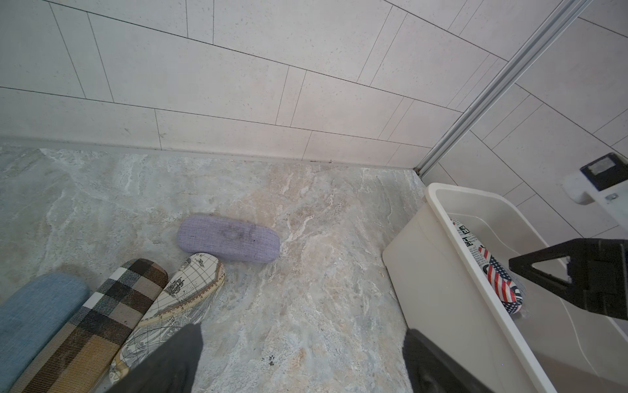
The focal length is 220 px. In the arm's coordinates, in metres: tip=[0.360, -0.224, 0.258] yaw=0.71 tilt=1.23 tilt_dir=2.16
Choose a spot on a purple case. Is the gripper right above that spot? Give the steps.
Purple case: at (227, 239)
Going straight down, the gripper lands at: (238, 389)
Offset right in the image: about -0.055 m
Offset up in the image: about 0.168 m
Image right, in the arm's axes = (cos(yaw), sin(yaw)) = (cos(0.71), sin(0.71)) = (0.758, 0.652)
Image up, in the arm's axes = (-sin(yaw), cos(yaw)) = (-0.652, 0.758)
Move = offset right * image right + offset up * image up = -0.055 * (0.758, 0.652) + 0.168 * (-0.652, 0.758) = (-0.151, 0.091) m
Target = tip + move = (0.360, -0.224) + (-0.151, 0.091) = (0.209, -0.133) m
Distance to move = sqrt((-0.151)^2 + 0.091^2) = 0.176 m
Lined up (within 0.02 m)? 0.176 >= 0.02, so no
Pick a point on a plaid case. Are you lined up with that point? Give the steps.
Plaid case: at (98, 316)
Going straight down, the gripper lands at: (238, 389)
Offset right in the image: about -0.163 m
Offset up in the image: about 0.051 m
Image right, in the arm's axes = (cos(yaw), sin(yaw)) = (cos(0.71), sin(0.71)) = (0.758, 0.652)
Image up, in the arm's axes = (-sin(yaw), cos(yaw)) = (-0.652, 0.758)
Move = offset right * image right + offset up * image up = -0.163 * (0.758, 0.652) + 0.051 * (-0.652, 0.758) = (-0.157, -0.068) m
Target = tip + move = (0.360, -0.224) + (-0.157, -0.068) = (0.203, -0.292) m
Distance to move = sqrt((-0.157)^2 + (-0.068)^2) = 0.171 m
Lined up (within 0.02 m)? 0.171 >= 0.02, so no
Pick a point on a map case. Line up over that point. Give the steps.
Map case: at (176, 306)
Going straight down, the gripper lands at: (238, 389)
Offset right in the image: about -0.091 m
Offset up in the image: about 0.069 m
Image right, in the arm's axes = (cos(yaw), sin(yaw)) = (cos(0.71), sin(0.71)) = (0.758, 0.652)
Image up, in the arm's axes = (-sin(yaw), cos(yaw)) = (-0.652, 0.758)
Move = offset right * image right + offset up * image up = -0.091 * (0.758, 0.652) + 0.069 * (-0.652, 0.758) = (-0.114, -0.007) m
Target = tip + move = (0.360, -0.224) + (-0.114, -0.007) = (0.246, -0.231) m
Distance to move = sqrt((-0.114)^2 + (-0.007)^2) = 0.114 m
Lined up to begin with (within 0.02 m)? 0.114 >= 0.02, so no
